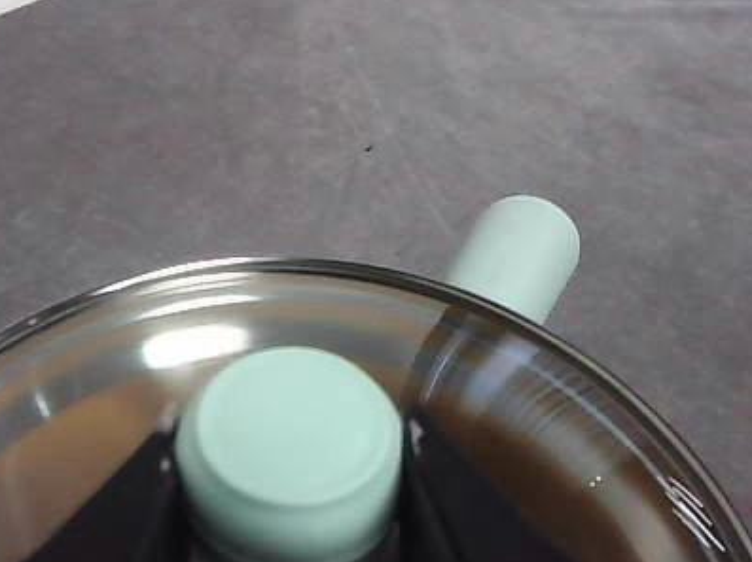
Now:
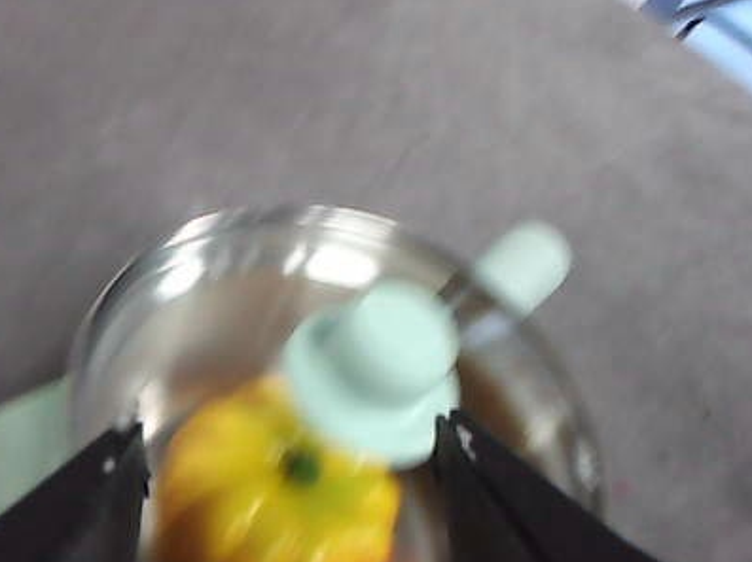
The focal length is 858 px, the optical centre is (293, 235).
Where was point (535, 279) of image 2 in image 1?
[544, 267]
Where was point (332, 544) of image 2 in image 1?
out of view
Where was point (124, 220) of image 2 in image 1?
hidden
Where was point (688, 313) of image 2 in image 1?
[749, 250]
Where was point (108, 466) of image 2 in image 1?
on the gripper
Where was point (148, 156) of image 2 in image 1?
[41, 266]
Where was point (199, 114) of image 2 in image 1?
[96, 199]
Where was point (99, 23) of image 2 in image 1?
out of view
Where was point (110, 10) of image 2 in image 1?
out of view
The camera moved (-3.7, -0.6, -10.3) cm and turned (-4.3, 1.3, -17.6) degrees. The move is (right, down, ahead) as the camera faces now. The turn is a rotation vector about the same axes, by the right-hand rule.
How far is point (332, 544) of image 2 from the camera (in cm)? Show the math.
Same point in image 1: out of view, so can't triangulate
Estimated depth ≈ 26.2 cm
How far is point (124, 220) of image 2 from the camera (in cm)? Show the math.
Same point in image 1: hidden, so can't triangulate
Estimated depth ≈ 46.7 cm
